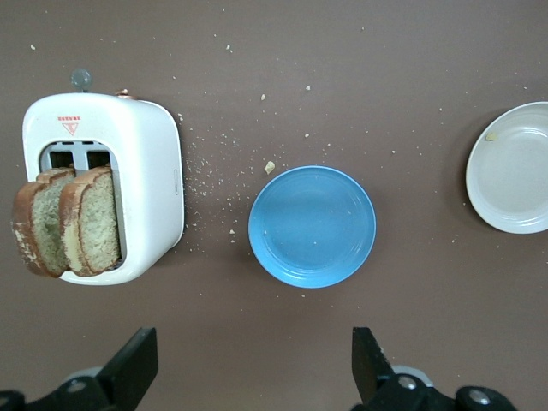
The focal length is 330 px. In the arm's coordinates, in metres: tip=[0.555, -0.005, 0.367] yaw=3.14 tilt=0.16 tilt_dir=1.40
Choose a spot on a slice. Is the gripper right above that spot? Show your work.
Slice: at (35, 213)
Going straight down, the gripper lands at: (276, 192)
Gap right in the picture ≈ -0.223 m
Gap up in the picture ≈ 0.026 m (measured in the arm's xy plane; from this camera angle, the point appears below the landing spot)
Picture right, in the arm's axes = (cos(yaw), sin(yaw)) = (cos(3.14), sin(3.14)) = (-1.000, 0.002)
Picture up, in the arm's axes = (-sin(yaw), cos(yaw)) = (-0.002, -1.000)
Move = gap right × picture right + gap up × picture up = -0.223 × (-1.000, 0.002) + 0.026 × (-0.002, -1.000) = (0.223, -0.026) m
New position = tip + move = (0.555, -0.005) + (0.223, -0.026) = (0.778, -0.031) m
Length of the move = √(0.223² + (-0.026)²) = 0.225 m
Lined up (within 0.02 m)? 0.225 ≥ 0.02, so no
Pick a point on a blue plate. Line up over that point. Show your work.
Blue plate: at (312, 224)
Going straight down, the gripper lands at: (276, 192)
Gap right in the picture ≈ 0.058 m
Gap up in the picture ≈ -0.056 m
Picture right, in the arm's axes = (cos(yaw), sin(yaw)) = (cos(3.14), sin(3.14)) = (-1.000, 0.002)
Picture up, in the arm's axes = (-sin(yaw), cos(yaw)) = (-0.002, -1.000)
Move = gap right × picture right + gap up × picture up = 0.058 × (-1.000, 0.002) + (-0.056) × (-0.002, -1.000) = (-0.058, 0.056) m
New position = tip + move = (0.555, -0.005) + (-0.058, 0.056) = (0.497, 0.051) m
Length of the move = √((-0.058)² + 0.056²) = 0.081 m
Lined up before moving (within 0.02 m)? 0.081 ≥ 0.02, so no
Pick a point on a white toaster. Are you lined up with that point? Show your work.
White toaster: at (86, 130)
Going straight down, the gripper lands at: (276, 192)
Gap right in the picture ≈ -0.196 m
Gap up in the picture ≈ 0.101 m
Picture right, in the arm's axes = (cos(yaw), sin(yaw)) = (cos(3.14), sin(3.14)) = (-1.000, 0.002)
Picture up, in the arm's axes = (-sin(yaw), cos(yaw)) = (-0.002, -1.000)
Move = gap right × picture right + gap up × picture up = -0.196 × (-1.000, 0.002) + 0.101 × (-0.002, -1.000) = (0.196, -0.101) m
New position = tip + move = (0.555, -0.005) + (0.196, -0.101) = (0.751, -0.106) m
Length of the move = √(0.196² + (-0.101)²) = 0.220 m
Lined up (within 0.02 m)? 0.220 ≥ 0.02, so no
